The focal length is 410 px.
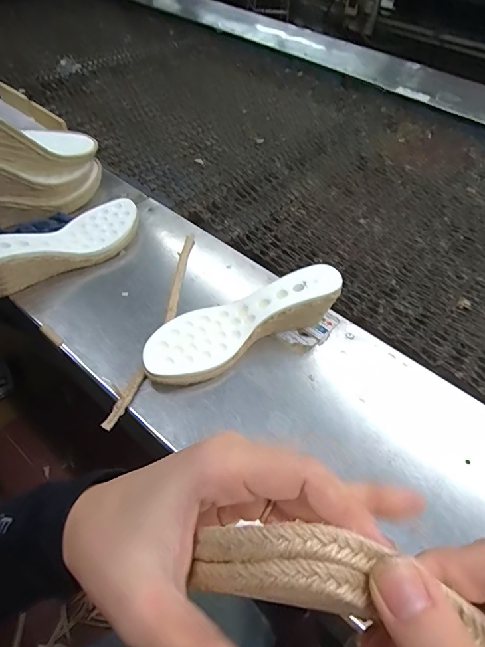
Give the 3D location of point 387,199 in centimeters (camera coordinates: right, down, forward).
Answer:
(26.6, -22.7, 74.6)

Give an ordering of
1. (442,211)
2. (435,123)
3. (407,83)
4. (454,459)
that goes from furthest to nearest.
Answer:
(407,83), (435,123), (442,211), (454,459)

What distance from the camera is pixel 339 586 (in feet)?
0.41

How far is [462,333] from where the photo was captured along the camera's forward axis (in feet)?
1.79

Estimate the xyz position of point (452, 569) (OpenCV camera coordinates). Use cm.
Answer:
(6.7, 7.8, 12.9)

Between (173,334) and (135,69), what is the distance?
933 millimetres

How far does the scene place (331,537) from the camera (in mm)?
129

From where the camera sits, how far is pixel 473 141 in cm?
91.9

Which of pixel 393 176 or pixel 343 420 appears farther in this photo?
pixel 393 176

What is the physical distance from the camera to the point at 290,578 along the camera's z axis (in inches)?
4.97

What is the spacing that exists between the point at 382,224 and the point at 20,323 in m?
1.15

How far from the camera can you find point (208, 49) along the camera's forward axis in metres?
1.22

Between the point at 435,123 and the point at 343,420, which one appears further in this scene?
the point at 435,123

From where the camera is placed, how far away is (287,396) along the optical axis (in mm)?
429

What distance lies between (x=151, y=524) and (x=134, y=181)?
2.180ft

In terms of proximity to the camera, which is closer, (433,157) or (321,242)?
(321,242)

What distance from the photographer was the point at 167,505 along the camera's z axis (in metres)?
0.16

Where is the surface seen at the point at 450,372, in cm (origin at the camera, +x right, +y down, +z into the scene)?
(25.0, 5.9, 48.9)

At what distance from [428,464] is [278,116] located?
833mm

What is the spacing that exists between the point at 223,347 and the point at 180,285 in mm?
123

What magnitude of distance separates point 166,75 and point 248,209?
1.980ft

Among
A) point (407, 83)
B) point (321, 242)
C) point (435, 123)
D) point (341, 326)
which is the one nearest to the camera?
point (341, 326)

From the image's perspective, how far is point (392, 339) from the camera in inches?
20.34
